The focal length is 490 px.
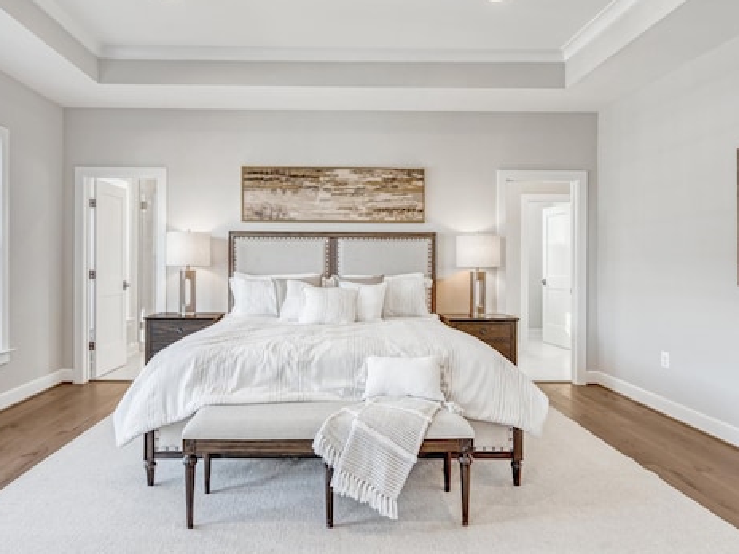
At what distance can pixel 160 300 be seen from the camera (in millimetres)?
4736

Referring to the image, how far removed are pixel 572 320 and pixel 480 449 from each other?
282 cm

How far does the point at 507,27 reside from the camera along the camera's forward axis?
3.75 m

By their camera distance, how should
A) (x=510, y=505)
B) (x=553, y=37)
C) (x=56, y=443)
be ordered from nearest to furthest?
(x=510, y=505) < (x=56, y=443) < (x=553, y=37)

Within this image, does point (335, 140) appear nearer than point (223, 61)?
No

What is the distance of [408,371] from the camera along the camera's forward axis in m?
2.57

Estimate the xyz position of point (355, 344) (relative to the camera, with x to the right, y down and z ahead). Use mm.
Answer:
(-84, 387, 2819)

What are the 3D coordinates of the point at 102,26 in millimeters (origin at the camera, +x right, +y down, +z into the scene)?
(-2034, -1910, 3580)

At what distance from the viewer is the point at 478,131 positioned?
4948 millimetres

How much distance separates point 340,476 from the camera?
7.21 feet

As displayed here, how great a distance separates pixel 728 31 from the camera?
3305mm

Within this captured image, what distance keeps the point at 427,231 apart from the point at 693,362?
2.42 metres

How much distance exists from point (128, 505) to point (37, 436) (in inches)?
54.6

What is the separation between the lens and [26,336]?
13.5 feet

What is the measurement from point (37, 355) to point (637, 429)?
5.02 meters

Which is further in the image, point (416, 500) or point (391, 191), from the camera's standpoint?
point (391, 191)

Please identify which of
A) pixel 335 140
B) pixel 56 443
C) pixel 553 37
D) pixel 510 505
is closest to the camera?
pixel 510 505

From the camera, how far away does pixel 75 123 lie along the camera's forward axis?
463 centimetres

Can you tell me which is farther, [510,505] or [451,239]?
[451,239]

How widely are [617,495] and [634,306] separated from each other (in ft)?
7.87

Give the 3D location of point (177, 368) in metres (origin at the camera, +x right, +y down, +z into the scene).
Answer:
(-1.03, 0.49, 2.57)

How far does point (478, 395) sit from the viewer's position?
270cm

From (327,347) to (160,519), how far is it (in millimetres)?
1160
